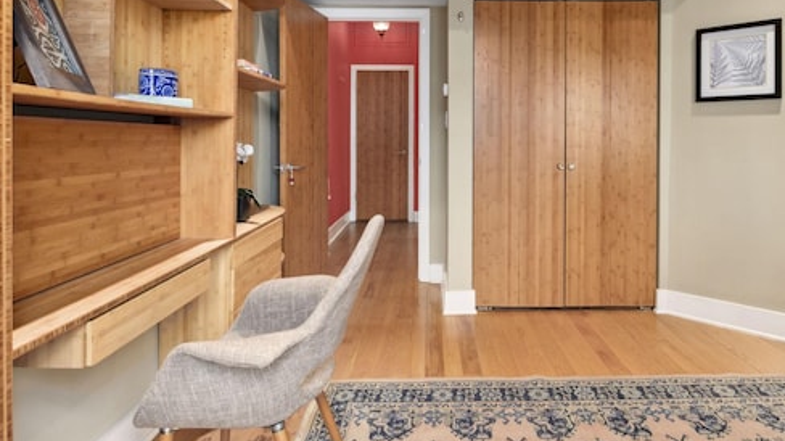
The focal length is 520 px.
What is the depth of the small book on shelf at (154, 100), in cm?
163.4
